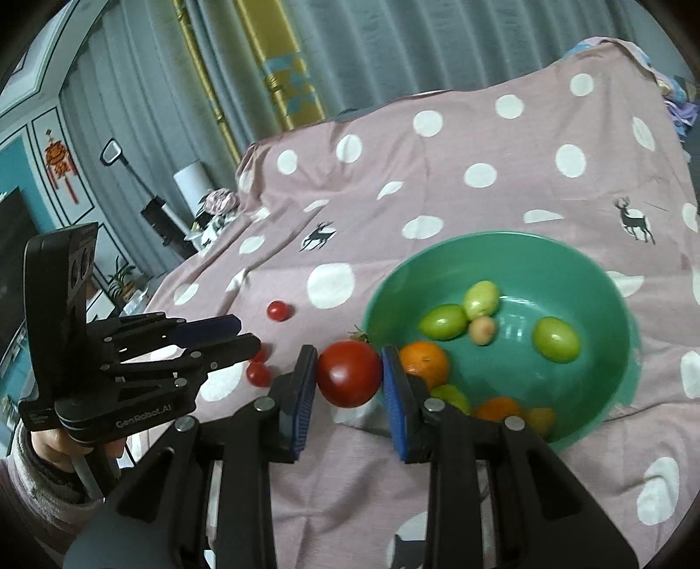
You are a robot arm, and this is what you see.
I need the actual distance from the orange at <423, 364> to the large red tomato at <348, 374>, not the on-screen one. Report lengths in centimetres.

Roughly 10.4 cm.

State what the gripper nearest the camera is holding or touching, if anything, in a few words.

A red tomato

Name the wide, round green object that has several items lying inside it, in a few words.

A green bowl

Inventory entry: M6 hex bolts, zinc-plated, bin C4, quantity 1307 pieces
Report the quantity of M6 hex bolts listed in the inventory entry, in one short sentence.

The inventory entry lists 1307 pieces of M6 hex bolts.

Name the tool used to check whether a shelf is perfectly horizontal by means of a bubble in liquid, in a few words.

A spirit level

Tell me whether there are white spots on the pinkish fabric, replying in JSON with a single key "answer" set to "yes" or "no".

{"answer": "yes"}

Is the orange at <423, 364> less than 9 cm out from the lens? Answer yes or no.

No.

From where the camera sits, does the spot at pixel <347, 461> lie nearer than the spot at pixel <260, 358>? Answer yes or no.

Yes.

